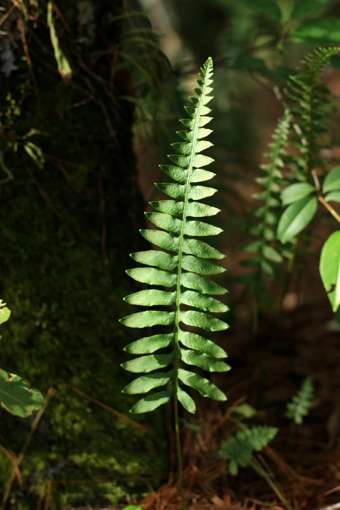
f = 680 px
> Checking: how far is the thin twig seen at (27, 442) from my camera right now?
about 52 centimeters
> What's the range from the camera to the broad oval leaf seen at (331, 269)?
about 46 centimeters
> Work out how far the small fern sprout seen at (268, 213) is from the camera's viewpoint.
about 58 centimeters
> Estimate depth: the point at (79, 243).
about 55 centimeters
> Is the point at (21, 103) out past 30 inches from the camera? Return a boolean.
false
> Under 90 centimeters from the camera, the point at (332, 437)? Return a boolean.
true
